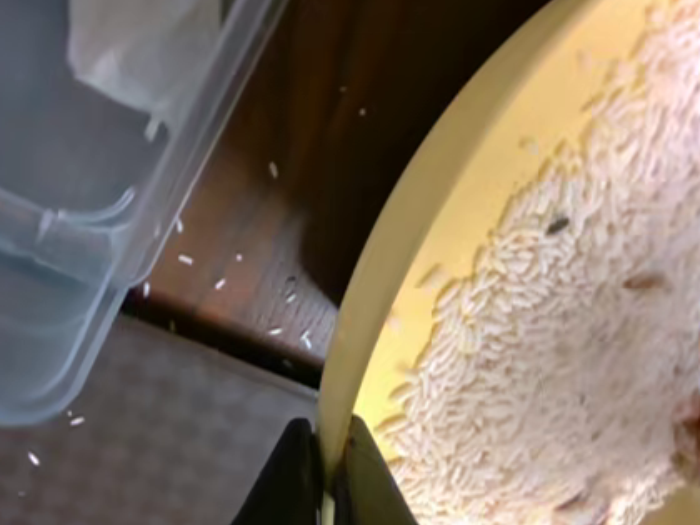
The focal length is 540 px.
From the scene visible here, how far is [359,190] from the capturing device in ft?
0.759

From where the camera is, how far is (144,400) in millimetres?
248

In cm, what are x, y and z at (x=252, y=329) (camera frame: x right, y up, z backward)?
(-4.5, -3.1, -24.7)

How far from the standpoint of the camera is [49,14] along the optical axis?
18.6 centimetres

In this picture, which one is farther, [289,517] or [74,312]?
[74,312]

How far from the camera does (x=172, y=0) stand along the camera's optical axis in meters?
0.190

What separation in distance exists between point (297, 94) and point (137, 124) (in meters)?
0.063

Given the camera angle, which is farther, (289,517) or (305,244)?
(305,244)

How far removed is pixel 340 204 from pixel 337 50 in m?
0.061

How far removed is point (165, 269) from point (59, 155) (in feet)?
0.201

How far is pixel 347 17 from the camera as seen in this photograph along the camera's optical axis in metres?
0.206

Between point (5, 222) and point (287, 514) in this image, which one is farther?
point (5, 222)

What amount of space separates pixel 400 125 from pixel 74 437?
0.209m

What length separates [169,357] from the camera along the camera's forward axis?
0.242m

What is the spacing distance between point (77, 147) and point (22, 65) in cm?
3.4

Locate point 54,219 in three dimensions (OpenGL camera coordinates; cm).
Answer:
(-12.0, 1.7, -21.1)

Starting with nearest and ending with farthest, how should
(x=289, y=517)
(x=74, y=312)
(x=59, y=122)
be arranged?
1. (x=289, y=517)
2. (x=59, y=122)
3. (x=74, y=312)

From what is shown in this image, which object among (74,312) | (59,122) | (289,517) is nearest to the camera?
(289,517)

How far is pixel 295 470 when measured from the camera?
72mm

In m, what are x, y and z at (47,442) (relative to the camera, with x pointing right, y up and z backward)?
(-0.145, -0.086, -0.248)

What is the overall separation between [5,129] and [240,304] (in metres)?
0.116

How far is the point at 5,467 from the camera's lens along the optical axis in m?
0.250

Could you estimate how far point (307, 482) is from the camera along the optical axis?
0.069 meters
